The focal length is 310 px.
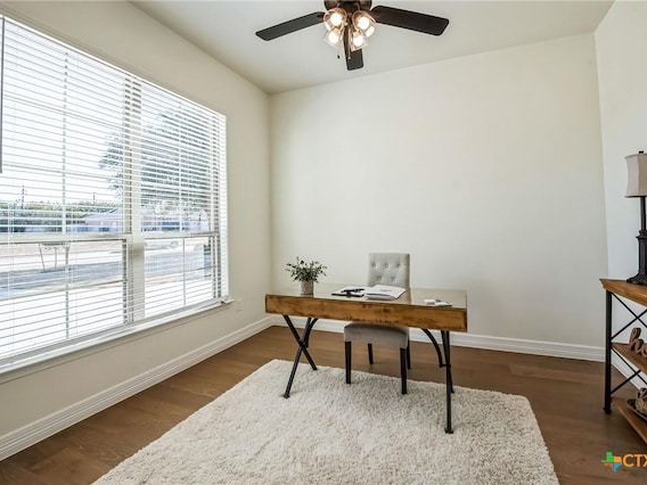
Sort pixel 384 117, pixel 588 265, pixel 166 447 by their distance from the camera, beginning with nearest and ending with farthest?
pixel 166 447
pixel 588 265
pixel 384 117

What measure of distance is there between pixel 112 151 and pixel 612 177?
3.87m

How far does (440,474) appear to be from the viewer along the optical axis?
1.45 m

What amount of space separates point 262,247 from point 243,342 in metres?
1.13

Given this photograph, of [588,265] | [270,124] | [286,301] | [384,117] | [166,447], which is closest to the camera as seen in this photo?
[166,447]

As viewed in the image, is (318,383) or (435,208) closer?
(318,383)

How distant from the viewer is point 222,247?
3.31 metres

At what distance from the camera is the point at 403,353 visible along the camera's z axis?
7.00 ft

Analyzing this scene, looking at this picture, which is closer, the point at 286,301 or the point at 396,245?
the point at 286,301

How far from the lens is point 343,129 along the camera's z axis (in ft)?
11.9

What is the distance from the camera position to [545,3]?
231cm

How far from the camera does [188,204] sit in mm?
2941

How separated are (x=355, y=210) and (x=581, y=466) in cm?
270

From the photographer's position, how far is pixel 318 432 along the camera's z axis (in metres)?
1.80

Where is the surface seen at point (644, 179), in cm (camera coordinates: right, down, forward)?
(186, -37, 174)

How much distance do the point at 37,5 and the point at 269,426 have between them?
111 inches

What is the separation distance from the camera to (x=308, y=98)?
150 inches

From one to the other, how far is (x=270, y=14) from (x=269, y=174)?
5.99 feet

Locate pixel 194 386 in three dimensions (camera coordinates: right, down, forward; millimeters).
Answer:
(-990, 1107, 2448)

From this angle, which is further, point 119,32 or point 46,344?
point 119,32

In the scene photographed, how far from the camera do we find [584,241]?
2673 millimetres

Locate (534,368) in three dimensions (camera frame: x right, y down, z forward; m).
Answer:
(1.77, 1.05, 2.55)

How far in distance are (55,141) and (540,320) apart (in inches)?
157
